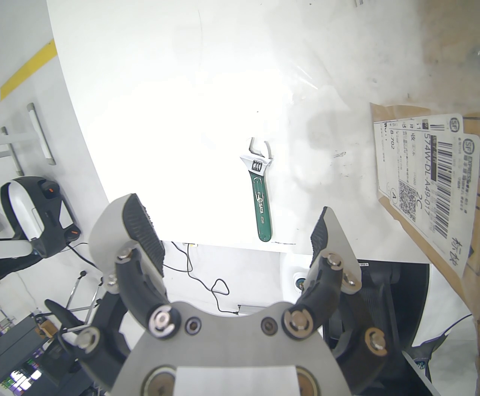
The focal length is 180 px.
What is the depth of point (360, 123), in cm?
18.8
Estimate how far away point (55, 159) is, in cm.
135.3
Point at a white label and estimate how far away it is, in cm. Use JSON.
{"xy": [427, 161], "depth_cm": 9.1}
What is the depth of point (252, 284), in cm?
115.7
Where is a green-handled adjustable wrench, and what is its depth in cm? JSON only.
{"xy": [257, 161], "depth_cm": 23.4}
